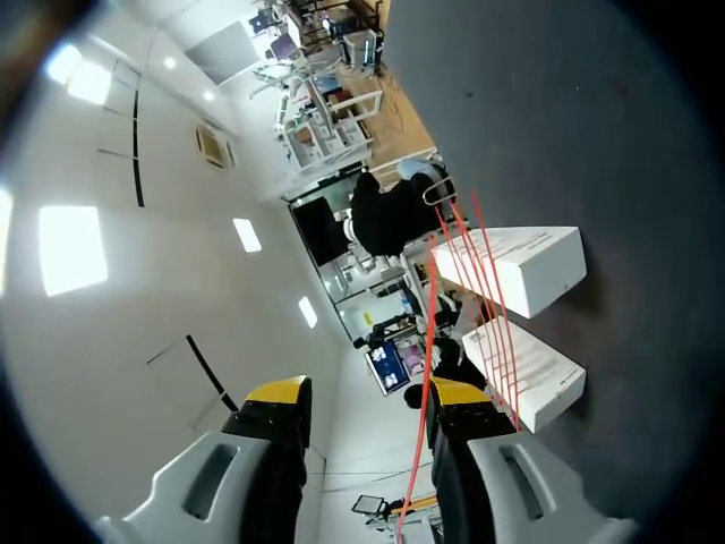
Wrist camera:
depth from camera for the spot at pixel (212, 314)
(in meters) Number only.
2.040
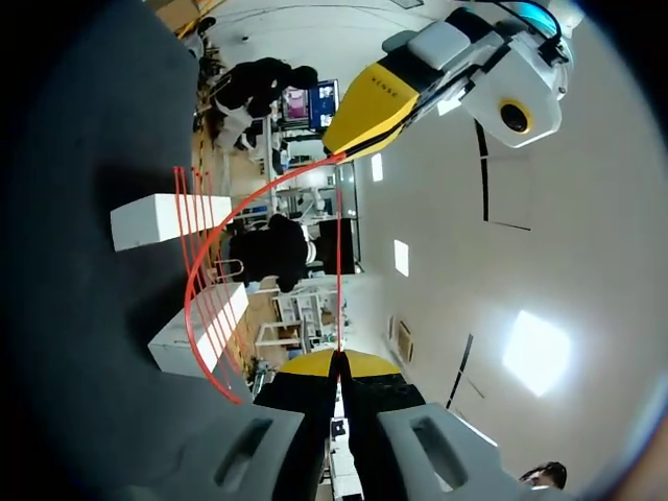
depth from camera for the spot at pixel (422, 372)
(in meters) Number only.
3.306
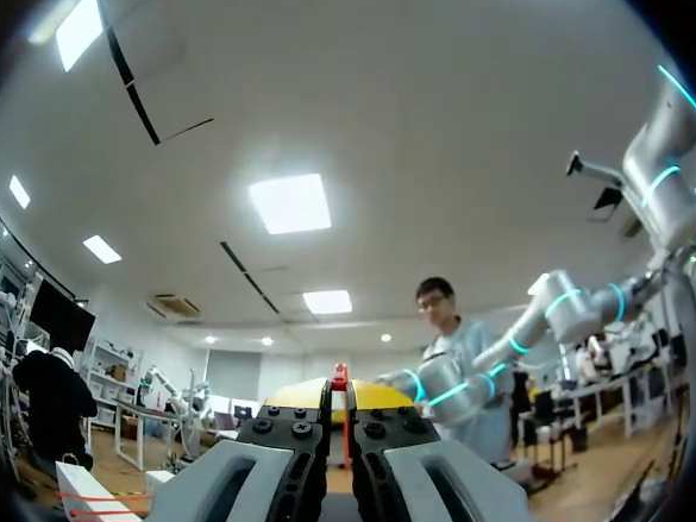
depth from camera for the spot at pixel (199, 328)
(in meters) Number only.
4.253
